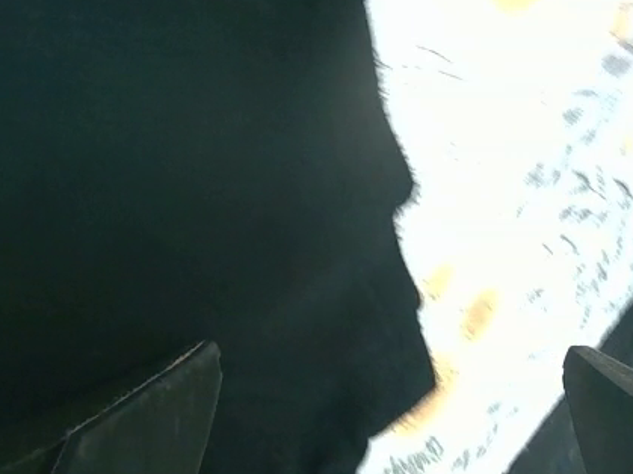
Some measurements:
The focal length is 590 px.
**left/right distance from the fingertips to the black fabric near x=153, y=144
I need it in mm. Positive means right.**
-54

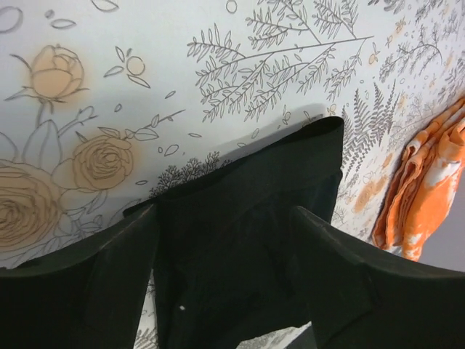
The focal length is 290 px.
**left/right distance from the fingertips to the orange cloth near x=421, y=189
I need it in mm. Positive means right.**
269

